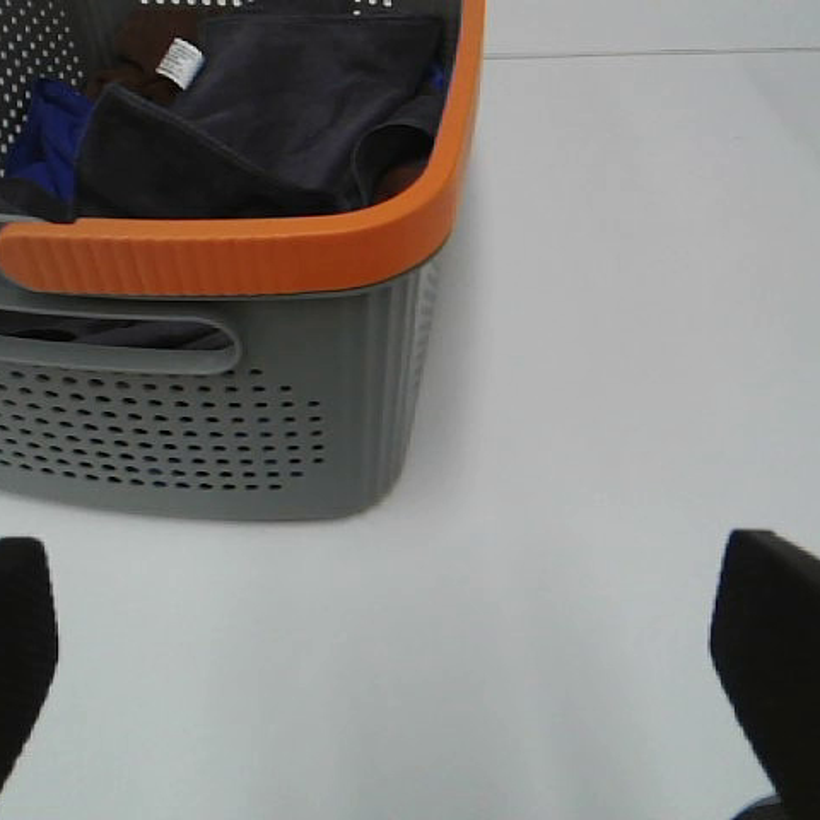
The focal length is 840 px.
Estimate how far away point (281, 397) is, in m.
0.324
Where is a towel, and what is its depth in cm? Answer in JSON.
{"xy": [270, 120], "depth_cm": 51.5}
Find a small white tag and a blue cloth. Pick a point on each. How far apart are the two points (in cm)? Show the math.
Small white tag: pixel (180, 64), depth ≈ 52.6 cm
Blue cloth: pixel (52, 128), depth ≈ 49.7 cm
Offset in the image plane ≈ 8.4 cm
Depth offset = 52.6 - 49.7 = 2.9 cm
Straight-line distance = √(offset in the image plane² + depth offset²) = √(8.4² + 2.9²) = 8.9 cm
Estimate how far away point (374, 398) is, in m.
0.339
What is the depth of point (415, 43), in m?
0.515
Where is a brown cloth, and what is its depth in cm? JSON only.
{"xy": [140, 41], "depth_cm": 56.0}
